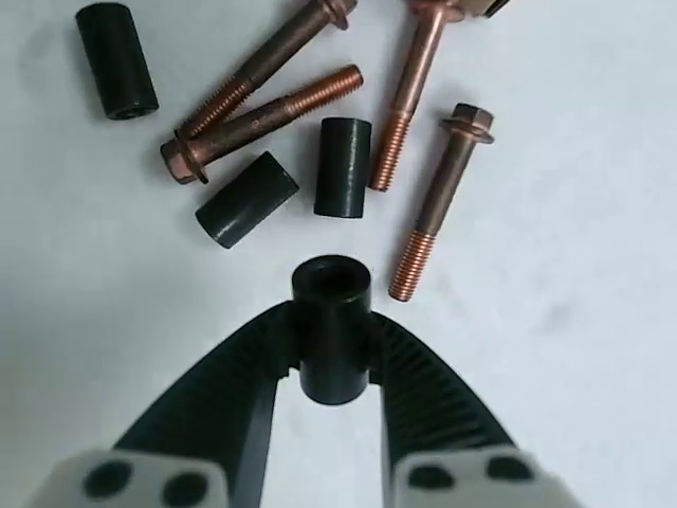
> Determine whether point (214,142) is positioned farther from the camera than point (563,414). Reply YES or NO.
NO
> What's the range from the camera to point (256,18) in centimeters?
About 17.2cm from the camera.
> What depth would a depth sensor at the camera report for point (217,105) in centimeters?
I'd say 16.7cm.
